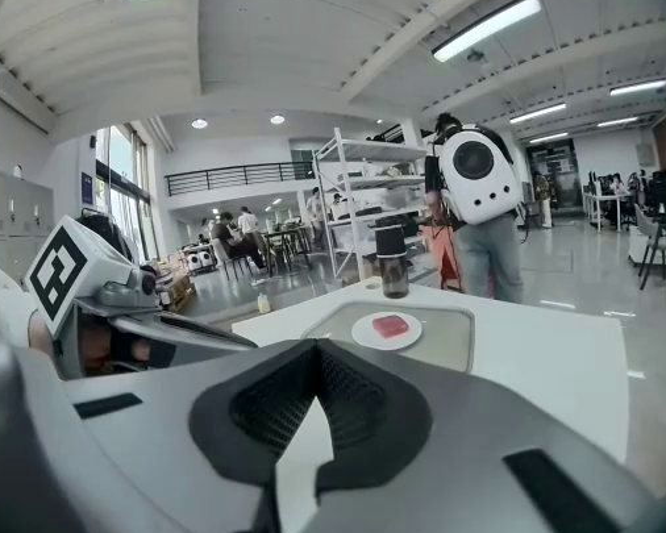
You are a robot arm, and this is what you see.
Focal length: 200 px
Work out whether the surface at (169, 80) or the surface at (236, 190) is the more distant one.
The surface at (236, 190)
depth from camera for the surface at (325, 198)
Approx. 2.6 meters
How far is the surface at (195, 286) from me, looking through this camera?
Approx. 3.3 meters
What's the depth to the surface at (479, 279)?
Approx. 1.0 meters
